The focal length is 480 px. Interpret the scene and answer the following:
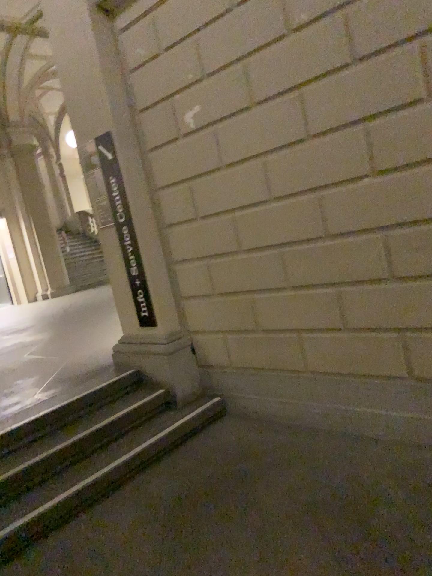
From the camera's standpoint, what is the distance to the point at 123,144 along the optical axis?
3521 millimetres

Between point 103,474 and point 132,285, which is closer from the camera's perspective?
point 103,474

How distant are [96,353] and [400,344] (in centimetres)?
308

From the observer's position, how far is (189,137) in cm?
324

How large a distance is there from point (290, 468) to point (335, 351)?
0.72m

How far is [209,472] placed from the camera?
279cm

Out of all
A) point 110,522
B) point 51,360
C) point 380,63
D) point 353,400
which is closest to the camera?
point 380,63

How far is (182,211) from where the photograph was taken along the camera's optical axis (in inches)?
136

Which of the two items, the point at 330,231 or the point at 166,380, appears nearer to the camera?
the point at 330,231

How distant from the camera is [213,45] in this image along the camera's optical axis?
2932 mm

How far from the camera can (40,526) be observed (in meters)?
2.55

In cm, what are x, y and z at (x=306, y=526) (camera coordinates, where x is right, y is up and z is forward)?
(41, -109, 214)

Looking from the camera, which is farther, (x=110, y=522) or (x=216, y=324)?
(x=216, y=324)

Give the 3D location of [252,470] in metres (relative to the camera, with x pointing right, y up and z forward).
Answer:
(0.21, -1.07, 2.72)

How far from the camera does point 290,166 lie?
2.77 m

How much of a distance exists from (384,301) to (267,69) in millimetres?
1456

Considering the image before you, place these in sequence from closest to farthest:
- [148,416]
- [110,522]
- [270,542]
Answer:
[270,542] → [110,522] → [148,416]

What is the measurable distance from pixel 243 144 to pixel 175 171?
25.2 inches

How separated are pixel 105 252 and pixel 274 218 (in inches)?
62.1

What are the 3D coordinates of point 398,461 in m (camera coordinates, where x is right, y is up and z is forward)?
(0.95, -0.93, 2.49)

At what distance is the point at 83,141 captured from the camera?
3.80 m

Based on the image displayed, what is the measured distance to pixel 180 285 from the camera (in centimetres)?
365

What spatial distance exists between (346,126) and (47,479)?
2.62 m
